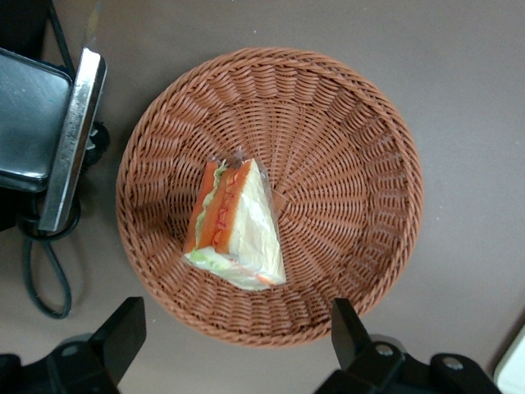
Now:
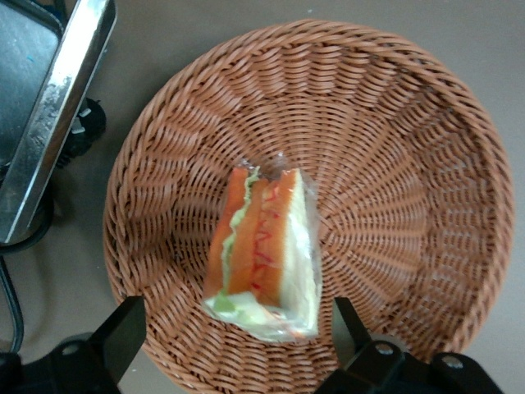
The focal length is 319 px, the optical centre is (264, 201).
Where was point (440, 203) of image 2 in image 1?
[373, 173]
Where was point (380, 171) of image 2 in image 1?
[321, 153]
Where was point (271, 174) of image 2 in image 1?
[236, 163]
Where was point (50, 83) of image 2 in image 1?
[69, 121]
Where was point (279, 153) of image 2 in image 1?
[240, 147]
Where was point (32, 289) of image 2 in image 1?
[73, 266]
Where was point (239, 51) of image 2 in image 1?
[197, 78]
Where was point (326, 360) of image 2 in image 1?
[296, 301]
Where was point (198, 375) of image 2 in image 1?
[198, 316]
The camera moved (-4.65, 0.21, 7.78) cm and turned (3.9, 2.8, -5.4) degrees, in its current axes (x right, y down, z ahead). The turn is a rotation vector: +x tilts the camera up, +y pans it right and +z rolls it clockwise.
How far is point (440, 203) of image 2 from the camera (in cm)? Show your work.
In image 1: (373, 173)
Lens distortion: small
With the camera's turn undone = (373, 173) rotated by (-3.9, -2.8, 5.4) degrees = (357, 204)
Shift in x = 357 - 440 = -83 px
Pixels from centre = 357 - 264 = 93 px
Depth = (focal length × move right - pixels from centre × move ahead) / shift = (319 × (-4.65) - 93 × 7.78) / (-83) = (-1483.35 - 723.54) / (-83) = -2206.89 / (-83) = 26.6 cm
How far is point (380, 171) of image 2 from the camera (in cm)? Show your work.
In image 1: (321, 153)
Lens distortion: small
With the camera's turn undone = (321, 153) rotated by (-3.9, -2.8, 5.4) degrees = (308, 180)
Shift in x = 308 - 380 = -72 px
Pixels from centre = 308 - 264 = 44 px
Depth = (focal length × move right - pixels from centre × move ahead) / shift = (319 × (-4.65) - 44 × 7.78) / (-72) = (-1483.35 - 342.32) / (-72) = -1825.67 / (-72) = 25.4 cm
